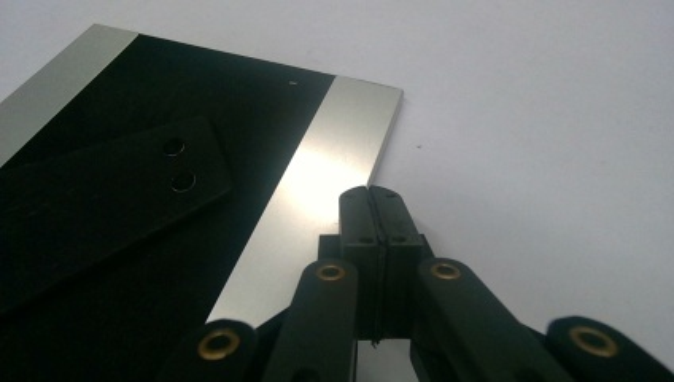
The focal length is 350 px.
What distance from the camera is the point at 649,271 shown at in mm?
105

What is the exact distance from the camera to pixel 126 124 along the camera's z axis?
13.9cm

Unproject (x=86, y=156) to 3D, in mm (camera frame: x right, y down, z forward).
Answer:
(-91, -12, 125)

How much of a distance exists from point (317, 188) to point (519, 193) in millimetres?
71

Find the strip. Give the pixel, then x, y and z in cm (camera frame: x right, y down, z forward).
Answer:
(318, 191), at (-0.6, 0.0, 12.2)

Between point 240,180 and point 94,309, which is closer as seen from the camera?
point 94,309

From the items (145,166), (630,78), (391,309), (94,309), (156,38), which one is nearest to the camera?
(391,309)

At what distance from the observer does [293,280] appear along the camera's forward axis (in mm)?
107

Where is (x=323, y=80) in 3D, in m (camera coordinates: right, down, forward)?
(-0.006, -0.048, 0.150)

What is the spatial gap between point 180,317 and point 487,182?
0.110 meters

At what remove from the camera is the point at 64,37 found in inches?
7.01

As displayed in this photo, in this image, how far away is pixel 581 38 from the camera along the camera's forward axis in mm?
162

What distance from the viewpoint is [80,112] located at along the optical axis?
144 millimetres

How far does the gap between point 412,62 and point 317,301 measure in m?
0.130

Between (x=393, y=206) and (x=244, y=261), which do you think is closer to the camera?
(x=393, y=206)

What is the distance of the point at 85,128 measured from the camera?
0.457 ft

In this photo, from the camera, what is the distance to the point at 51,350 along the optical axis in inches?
3.79

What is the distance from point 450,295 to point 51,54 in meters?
0.214
